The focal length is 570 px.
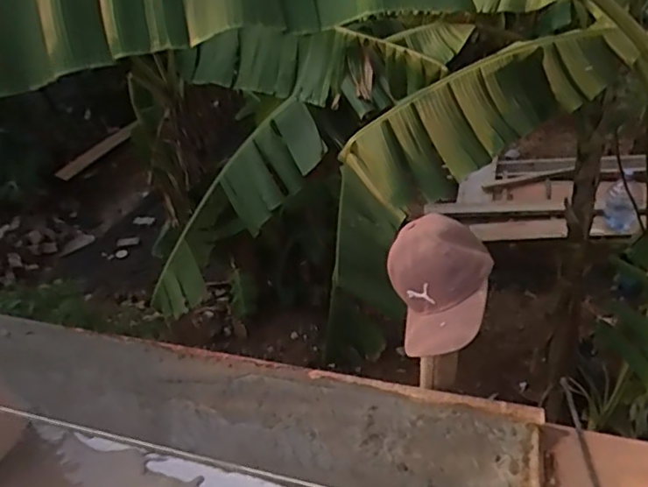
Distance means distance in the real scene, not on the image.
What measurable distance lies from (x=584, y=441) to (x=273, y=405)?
1.927 feet

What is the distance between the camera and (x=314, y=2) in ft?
4.280

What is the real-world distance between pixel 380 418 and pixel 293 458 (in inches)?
7.02

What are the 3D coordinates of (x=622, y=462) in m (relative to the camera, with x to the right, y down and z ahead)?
(0.531, 0.389, 1.008)

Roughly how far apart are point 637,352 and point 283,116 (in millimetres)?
1621

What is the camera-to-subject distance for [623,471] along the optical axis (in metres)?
0.993

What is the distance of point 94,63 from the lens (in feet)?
4.124

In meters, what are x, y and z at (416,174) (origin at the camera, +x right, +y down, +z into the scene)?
(0.273, -0.203, 1.672)

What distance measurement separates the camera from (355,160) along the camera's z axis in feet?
5.613

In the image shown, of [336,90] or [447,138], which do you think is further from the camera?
[336,90]

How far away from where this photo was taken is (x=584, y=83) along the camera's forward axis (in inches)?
59.74

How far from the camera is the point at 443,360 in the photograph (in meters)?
1.095

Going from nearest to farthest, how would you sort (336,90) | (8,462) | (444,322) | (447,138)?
(8,462), (444,322), (447,138), (336,90)

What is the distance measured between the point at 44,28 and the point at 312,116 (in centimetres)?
106.3

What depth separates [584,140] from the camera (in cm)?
228.3

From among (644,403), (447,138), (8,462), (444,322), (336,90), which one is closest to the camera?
(8,462)

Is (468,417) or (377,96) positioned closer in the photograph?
(468,417)

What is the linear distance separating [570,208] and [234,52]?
1744 millimetres

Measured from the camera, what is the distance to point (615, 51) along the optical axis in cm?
162.1

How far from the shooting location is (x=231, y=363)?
1242 millimetres

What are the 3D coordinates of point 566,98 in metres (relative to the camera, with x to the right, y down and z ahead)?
(0.658, -0.394, 1.540)

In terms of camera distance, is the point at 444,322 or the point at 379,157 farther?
the point at 379,157

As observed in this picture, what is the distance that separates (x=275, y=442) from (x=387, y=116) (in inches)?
38.61
